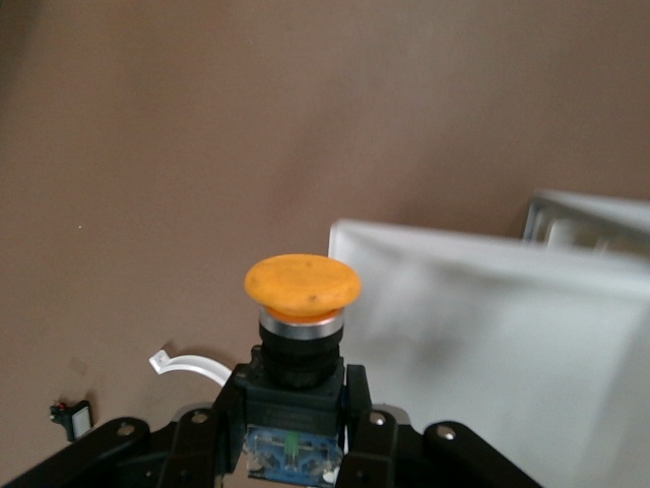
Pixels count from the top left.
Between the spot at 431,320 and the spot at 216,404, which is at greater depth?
the spot at 431,320
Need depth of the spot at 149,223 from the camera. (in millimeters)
497mm
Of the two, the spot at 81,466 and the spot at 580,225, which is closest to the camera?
the spot at 81,466
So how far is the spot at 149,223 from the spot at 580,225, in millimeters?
463mm
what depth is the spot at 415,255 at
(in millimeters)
217mm
